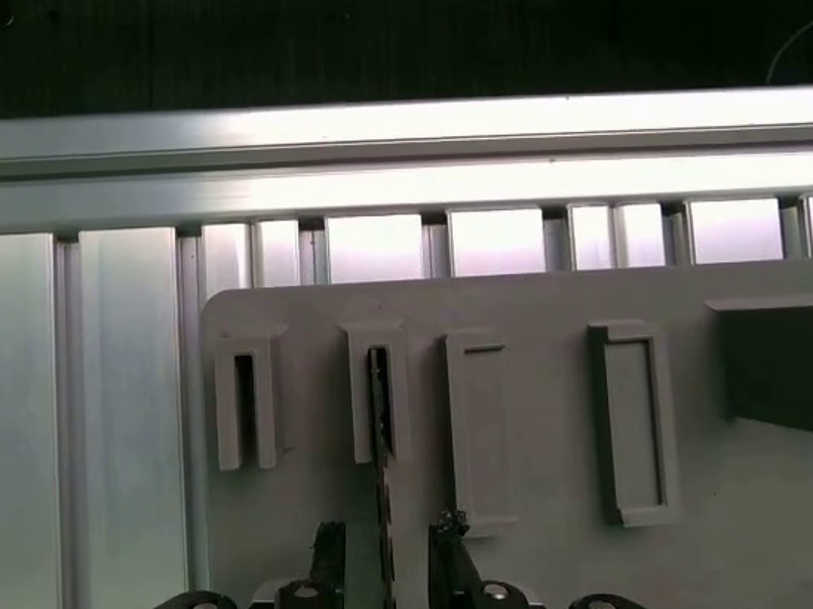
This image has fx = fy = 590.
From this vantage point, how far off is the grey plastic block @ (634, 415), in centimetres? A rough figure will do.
17 centimetres, roughly.
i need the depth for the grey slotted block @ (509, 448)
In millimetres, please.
Approximately 174 millimetres.
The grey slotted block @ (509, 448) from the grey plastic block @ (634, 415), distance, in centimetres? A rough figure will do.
Approximately 4 centimetres.
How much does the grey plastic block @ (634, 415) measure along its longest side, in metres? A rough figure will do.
It comes to about 0.06 metres.
